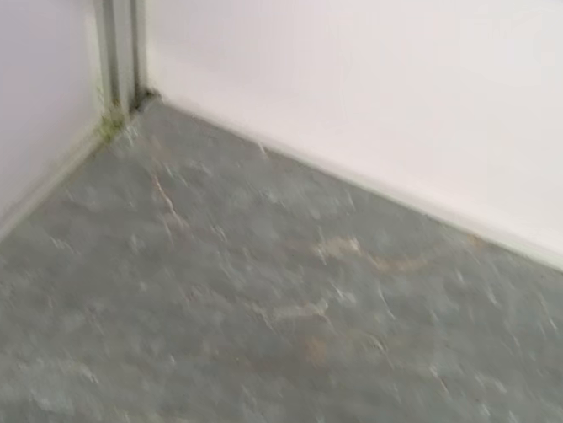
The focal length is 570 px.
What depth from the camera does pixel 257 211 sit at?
0.434 meters

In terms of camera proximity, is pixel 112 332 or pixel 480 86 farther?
pixel 480 86

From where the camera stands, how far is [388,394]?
349mm

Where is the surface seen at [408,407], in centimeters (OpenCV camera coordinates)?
(7.7, 11.2, 34.5)

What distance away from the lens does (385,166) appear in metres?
0.485

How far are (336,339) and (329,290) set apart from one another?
0.121ft

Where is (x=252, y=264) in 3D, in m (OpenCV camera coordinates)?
(-0.021, 0.036, 0.400)

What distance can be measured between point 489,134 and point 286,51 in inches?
6.60

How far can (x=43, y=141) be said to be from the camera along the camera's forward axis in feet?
1.439

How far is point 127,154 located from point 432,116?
24.1 cm

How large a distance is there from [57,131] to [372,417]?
1.027 feet

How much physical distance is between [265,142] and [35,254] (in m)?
0.205

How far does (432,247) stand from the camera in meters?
0.434

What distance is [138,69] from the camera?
0.522m

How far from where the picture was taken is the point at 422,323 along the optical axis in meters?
0.387

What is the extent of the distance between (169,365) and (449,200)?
0.260 metres

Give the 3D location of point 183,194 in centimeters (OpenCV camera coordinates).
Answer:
(-7.6, -1.1, 43.5)

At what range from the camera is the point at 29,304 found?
353 mm

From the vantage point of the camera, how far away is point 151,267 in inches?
15.22
